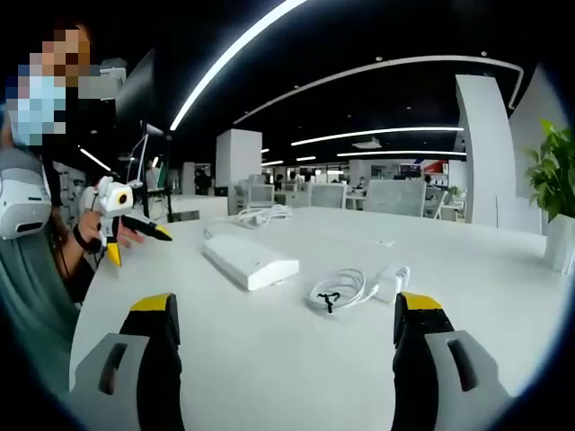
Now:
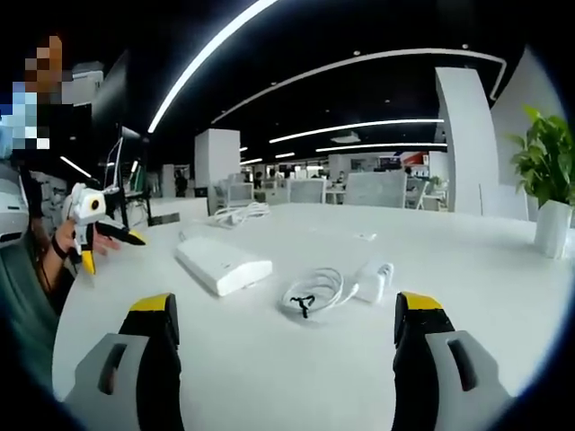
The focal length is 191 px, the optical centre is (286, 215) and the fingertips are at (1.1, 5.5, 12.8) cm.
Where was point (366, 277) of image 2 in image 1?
[385, 278]
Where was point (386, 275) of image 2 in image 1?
[403, 277]
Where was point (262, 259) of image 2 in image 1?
[290, 258]
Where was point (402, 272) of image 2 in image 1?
[417, 277]
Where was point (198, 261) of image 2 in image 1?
[226, 258]
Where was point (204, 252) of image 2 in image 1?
[231, 250]
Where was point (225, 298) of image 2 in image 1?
[254, 293]
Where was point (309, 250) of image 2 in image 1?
[332, 252]
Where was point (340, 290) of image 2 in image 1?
[363, 289]
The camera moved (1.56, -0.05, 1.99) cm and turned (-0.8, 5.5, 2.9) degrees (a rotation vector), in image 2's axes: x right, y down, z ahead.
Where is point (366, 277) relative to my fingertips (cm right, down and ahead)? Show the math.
Match in image 1: (385, 278)
Lens distortion: too large to triangulate
Estimated depth ≈ 18.5 cm
Right of the camera ≈ 8.6 cm
Down from the camera ≈ 6.6 cm
Offset = (right, down, depth) - fingertips = (8.6, 6.6, 18.5) - (1.1, 5.5, 12.8) = (7.5, 1.1, 5.7) cm
Between the fingers? no
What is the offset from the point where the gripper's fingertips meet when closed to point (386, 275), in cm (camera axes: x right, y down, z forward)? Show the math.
Match in image 1: (403, 277)
Lens distortion: too large to triangulate
Estimated depth ≈ 18.3 cm
Right of the camera ≈ 11.1 cm
Down from the camera ≈ 6.6 cm
Offset = (right, down, depth) - fingertips = (11.1, 6.6, 18.3) - (1.1, 5.5, 12.8) = (10.0, 1.1, 5.5) cm
Between the fingers? no
